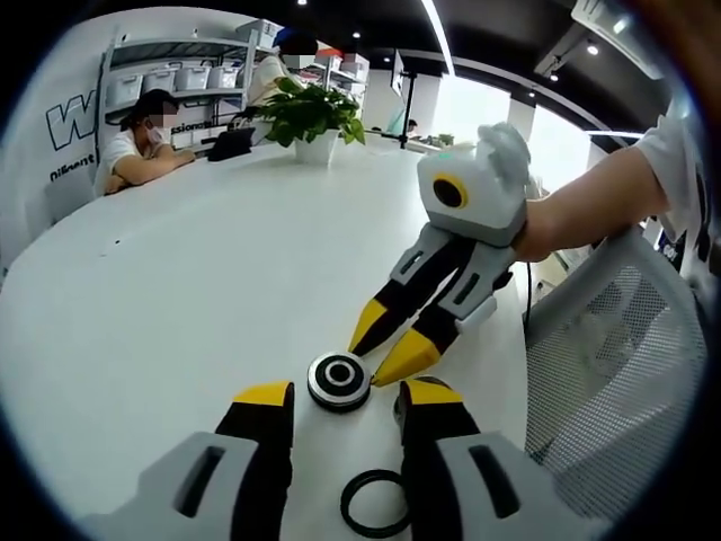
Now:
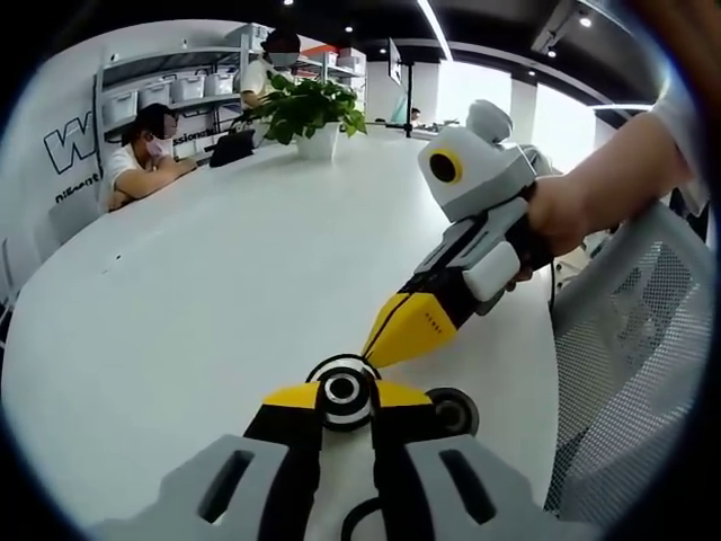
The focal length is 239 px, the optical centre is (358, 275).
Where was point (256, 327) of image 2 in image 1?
[260, 319]
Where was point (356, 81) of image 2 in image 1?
[356, 87]
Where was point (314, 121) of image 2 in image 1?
[316, 127]
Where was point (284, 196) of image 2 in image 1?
[283, 199]
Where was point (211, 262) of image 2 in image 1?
[214, 255]
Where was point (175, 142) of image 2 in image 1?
[173, 131]
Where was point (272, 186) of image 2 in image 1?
[270, 187]
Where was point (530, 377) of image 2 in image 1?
[501, 377]
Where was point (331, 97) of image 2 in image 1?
[334, 105]
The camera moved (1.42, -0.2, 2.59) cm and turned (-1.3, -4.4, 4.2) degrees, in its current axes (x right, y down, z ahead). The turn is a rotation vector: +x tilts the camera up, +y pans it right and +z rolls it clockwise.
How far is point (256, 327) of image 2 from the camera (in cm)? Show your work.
In image 1: (260, 319)
Lens distortion: too large to triangulate
Estimated depth ~ 17.7 cm
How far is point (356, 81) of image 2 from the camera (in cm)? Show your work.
In image 1: (356, 87)
Lens distortion: too large to triangulate
Estimated depth ~ 338.7 cm
